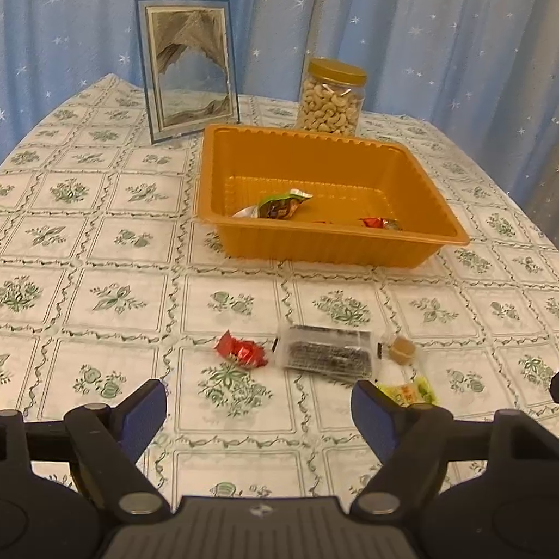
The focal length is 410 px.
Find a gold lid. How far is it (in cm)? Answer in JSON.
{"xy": [332, 70], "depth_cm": 52.9}
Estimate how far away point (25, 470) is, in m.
0.062
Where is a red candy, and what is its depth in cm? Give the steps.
Position in the image: (244, 352)
Opposite edges: (218, 340), (266, 363)
Apparent size = sqrt((266 - 218)^2 + (363 - 340)^2) = 53 px
True size ≈ 4.1 cm
Depth = focal length * true size / apparent size = 410 * 4.1 / 53 = 31.7 cm
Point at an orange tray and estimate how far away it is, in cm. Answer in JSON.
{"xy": [353, 178], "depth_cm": 52.2}
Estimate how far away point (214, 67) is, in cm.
56.1
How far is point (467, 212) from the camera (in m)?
0.535
